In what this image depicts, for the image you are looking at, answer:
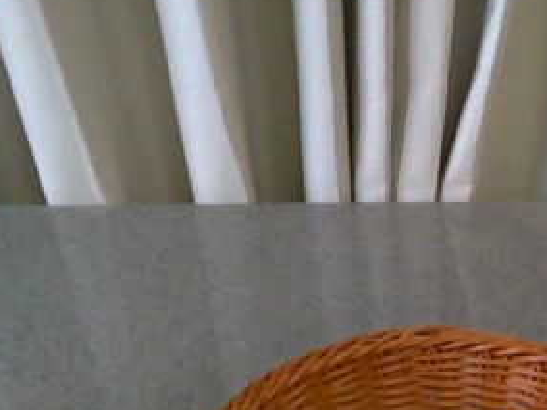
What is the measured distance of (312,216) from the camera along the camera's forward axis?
659mm

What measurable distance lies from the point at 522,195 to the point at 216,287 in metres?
0.284

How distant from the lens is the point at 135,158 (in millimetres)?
728

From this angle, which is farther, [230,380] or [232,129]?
[232,129]

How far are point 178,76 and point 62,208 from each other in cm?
16.7

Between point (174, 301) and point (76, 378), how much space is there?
9.5 centimetres

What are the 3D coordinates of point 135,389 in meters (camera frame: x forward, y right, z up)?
(0.478, -0.084, -0.114)

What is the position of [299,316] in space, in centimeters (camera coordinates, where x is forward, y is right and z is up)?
(52.9, 1.8, -7.7)

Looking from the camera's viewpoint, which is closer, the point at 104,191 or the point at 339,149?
the point at 339,149

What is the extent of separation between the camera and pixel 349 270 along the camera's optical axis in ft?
1.892

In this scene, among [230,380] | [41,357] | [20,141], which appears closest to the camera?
[230,380]

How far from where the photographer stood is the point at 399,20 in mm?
584

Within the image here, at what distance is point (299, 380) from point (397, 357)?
0.052 meters

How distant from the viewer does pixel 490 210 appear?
0.642 m

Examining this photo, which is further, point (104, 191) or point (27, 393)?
point (104, 191)

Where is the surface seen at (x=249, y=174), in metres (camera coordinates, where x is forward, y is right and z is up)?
(0.689, -0.020, 0.026)

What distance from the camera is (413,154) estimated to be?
636mm

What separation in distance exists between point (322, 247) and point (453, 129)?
0.488ft

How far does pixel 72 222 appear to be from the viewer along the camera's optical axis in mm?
688

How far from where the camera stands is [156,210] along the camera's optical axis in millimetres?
694

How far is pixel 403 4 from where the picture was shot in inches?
22.73

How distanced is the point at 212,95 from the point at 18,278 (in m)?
0.207

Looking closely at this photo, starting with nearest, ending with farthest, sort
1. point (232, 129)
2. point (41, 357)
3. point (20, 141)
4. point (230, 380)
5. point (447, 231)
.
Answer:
point (230, 380)
point (41, 357)
point (447, 231)
point (232, 129)
point (20, 141)
